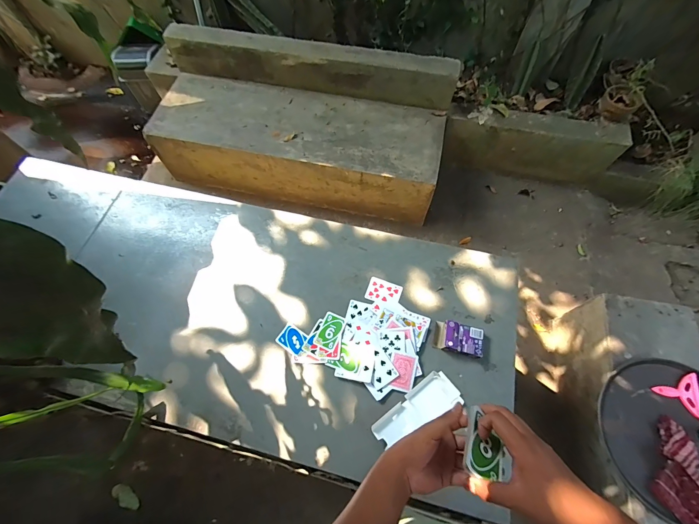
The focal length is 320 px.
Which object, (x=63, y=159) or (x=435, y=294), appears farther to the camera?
(x=63, y=159)

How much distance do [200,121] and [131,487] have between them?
61.56 inches

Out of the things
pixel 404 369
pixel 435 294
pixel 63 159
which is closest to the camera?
pixel 404 369

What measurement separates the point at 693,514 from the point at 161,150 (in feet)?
7.719

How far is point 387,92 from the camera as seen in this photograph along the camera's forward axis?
149.4 centimetres

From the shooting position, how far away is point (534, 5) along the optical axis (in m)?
1.334

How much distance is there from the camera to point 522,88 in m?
1.584

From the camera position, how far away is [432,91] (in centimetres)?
141.7

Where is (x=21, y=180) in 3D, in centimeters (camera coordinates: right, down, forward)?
(-104.9, -25.9, 103.6)

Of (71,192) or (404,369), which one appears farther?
(71,192)

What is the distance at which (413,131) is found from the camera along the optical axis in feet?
4.785

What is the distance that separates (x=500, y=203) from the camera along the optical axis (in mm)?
1727

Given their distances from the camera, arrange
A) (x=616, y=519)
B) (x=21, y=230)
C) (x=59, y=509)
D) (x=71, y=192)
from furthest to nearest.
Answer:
(x=59, y=509) → (x=71, y=192) → (x=616, y=519) → (x=21, y=230)

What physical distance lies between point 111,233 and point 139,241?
0.315 ft

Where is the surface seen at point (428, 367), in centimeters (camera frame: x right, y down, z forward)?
(18.7, 24.9, 76.3)

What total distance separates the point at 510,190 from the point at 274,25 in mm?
1498

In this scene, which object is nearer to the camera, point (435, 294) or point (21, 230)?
point (21, 230)

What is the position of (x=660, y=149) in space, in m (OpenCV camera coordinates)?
(1.506, -0.546, 1.571)

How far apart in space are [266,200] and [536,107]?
1.460m

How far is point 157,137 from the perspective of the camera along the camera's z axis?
1545mm

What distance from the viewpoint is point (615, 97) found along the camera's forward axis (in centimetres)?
143.9

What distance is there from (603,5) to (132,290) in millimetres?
1998

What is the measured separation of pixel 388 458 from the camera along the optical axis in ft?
1.429
